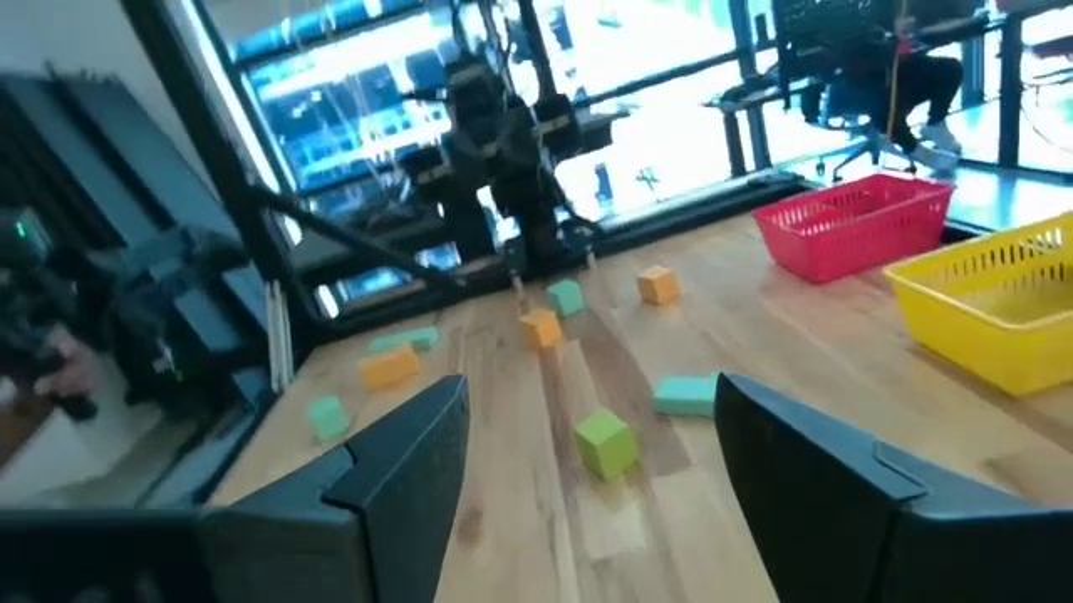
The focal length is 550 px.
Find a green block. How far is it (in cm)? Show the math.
Pixel: (601, 432)
Endpoints: (589, 419), (624, 472)
Span in pixels = √((624 − 589)² + (472 − 419)²) = 64 px
Actual span ≈ 4.2 cm
Distance from the camera = focal length × actual span ÷ span in pixels = 550 × 4.2 ÷ 64 = 36.1 cm
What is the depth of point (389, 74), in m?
3.292
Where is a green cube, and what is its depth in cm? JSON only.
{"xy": [329, 417], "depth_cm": 52.6}
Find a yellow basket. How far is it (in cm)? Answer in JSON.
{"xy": [984, 292], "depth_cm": 39.9}
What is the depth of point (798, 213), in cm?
60.6
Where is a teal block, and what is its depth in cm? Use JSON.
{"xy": [683, 392], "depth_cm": 40.3}
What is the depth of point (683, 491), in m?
0.333
